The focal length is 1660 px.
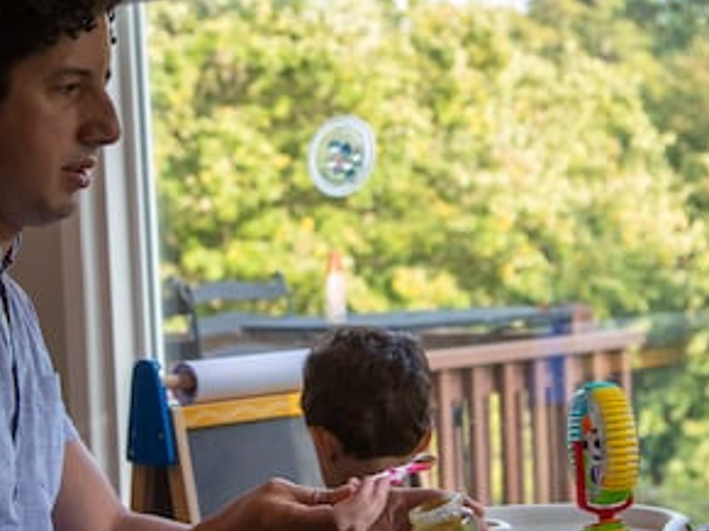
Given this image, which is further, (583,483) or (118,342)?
(118,342)

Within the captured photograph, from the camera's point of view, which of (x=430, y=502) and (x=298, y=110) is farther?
(x=298, y=110)

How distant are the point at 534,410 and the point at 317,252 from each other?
2.65 feet

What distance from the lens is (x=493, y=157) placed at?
14.9 ft

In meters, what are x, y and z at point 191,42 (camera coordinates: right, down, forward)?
(-0.41, -0.55, 4.15)

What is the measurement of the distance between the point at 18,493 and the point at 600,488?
1.89 feet

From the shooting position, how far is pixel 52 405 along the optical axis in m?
1.70

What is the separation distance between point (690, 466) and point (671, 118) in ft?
3.07

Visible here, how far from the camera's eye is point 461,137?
4.59 metres

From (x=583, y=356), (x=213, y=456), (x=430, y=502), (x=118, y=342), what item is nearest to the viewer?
(x=430, y=502)

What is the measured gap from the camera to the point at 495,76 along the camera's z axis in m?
4.54

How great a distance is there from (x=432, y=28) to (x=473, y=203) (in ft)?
1.62

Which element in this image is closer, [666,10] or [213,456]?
[213,456]

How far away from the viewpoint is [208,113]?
4.39 m

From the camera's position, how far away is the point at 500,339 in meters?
4.12

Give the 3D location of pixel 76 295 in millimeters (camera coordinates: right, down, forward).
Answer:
(-570, 63, 3400)

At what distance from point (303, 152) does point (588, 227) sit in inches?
31.5

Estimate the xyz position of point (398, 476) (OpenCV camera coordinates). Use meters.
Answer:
(0.04, 0.21, 1.62)

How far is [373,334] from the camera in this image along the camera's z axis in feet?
6.90

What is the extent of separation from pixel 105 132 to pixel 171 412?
3.79ft

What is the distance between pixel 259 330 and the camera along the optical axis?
3859 millimetres

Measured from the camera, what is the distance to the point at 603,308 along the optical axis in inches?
169

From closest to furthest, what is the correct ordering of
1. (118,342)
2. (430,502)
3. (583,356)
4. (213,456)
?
(430,502) → (213,456) → (118,342) → (583,356)
